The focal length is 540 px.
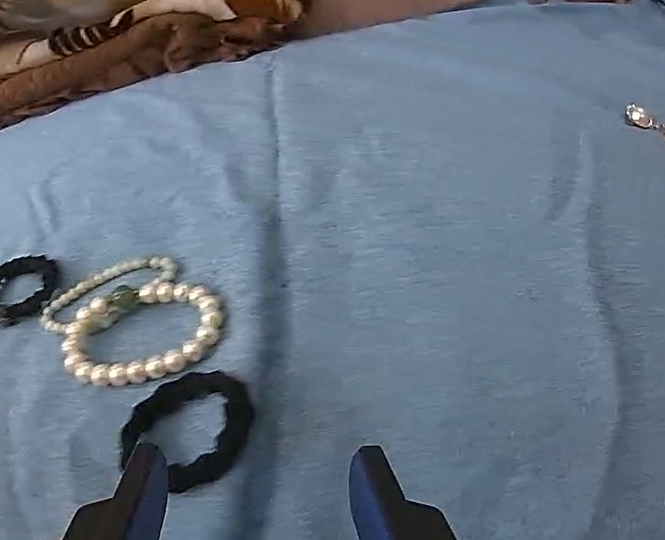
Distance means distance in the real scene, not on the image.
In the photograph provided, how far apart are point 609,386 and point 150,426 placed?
0.183 meters

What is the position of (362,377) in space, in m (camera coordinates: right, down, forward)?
(0.012, 0.042, 0.207)

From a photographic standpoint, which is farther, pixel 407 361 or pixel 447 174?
pixel 447 174

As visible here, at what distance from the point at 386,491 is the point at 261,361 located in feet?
0.421

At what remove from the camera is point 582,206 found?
0.256m

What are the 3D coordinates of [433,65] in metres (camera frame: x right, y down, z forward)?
(0.080, -0.156, 0.386)

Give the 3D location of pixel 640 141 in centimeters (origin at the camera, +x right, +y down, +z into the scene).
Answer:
(19.5, -8.3, 29.1)

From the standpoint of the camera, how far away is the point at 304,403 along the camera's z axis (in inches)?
7.91

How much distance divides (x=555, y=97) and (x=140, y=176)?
286 mm

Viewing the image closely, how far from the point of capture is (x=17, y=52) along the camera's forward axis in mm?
421

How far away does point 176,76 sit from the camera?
450 millimetres

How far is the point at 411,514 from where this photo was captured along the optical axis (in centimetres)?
8.8

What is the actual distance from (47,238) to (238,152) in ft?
0.439

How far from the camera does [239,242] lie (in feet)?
0.891

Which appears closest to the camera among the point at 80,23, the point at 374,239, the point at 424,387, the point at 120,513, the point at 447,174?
the point at 120,513

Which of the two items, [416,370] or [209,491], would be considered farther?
[416,370]

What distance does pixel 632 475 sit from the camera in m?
0.158

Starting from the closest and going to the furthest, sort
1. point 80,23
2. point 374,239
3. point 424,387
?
point 424,387, point 374,239, point 80,23

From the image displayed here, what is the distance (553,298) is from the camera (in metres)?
0.219

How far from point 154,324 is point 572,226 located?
209mm

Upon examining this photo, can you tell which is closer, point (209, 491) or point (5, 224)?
point (209, 491)

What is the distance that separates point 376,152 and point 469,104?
0.081 m

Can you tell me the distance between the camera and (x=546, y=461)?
0.169 metres
